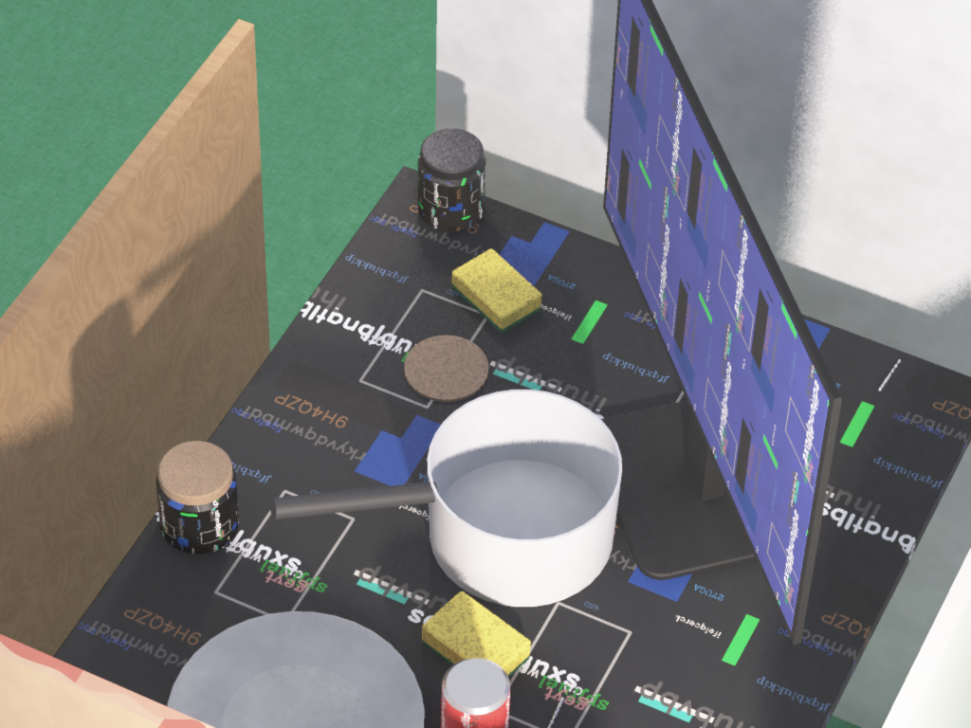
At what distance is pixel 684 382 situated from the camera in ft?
10.620

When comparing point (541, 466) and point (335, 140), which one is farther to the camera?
point (335, 140)

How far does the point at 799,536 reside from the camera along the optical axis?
2945 millimetres

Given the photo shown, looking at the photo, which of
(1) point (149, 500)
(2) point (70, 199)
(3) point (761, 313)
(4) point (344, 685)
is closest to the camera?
(3) point (761, 313)

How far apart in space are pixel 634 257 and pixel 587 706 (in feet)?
1.630

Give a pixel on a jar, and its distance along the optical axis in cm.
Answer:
[197, 498], 318.6 cm

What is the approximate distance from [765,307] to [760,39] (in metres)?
0.560

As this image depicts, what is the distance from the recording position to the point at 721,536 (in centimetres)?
327.5

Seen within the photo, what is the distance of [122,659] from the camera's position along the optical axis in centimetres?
317.1

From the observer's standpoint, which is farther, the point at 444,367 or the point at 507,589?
the point at 444,367

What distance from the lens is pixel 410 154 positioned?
485.9cm

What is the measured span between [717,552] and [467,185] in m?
0.534

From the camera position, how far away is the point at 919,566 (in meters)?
3.886

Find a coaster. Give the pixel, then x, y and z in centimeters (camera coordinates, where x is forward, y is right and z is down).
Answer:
(446,368), at (342.6, -4.3, 0.5)

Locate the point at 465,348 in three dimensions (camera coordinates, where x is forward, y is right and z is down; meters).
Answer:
(3.445, -0.022, -0.017)

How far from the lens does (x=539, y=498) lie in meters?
3.311

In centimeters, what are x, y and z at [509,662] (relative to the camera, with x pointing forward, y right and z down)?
(314.4, 2.4, 30.0)

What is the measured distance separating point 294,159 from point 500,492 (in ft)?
5.337

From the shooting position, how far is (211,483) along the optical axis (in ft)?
10.486
